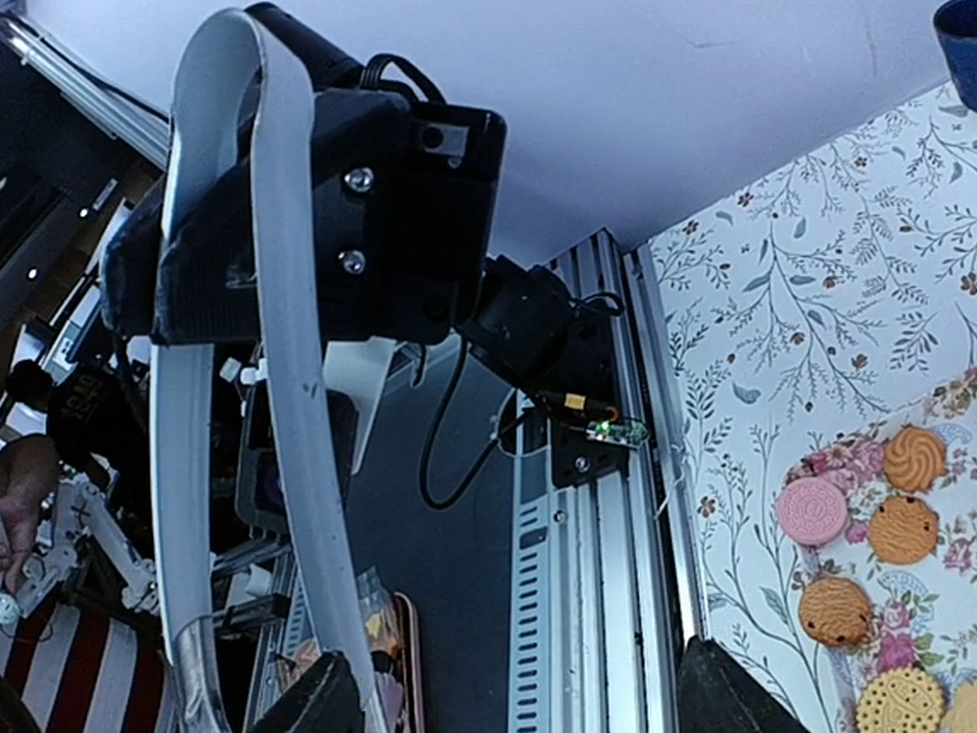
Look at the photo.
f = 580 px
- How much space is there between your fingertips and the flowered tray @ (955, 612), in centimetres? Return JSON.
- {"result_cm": 28.1}
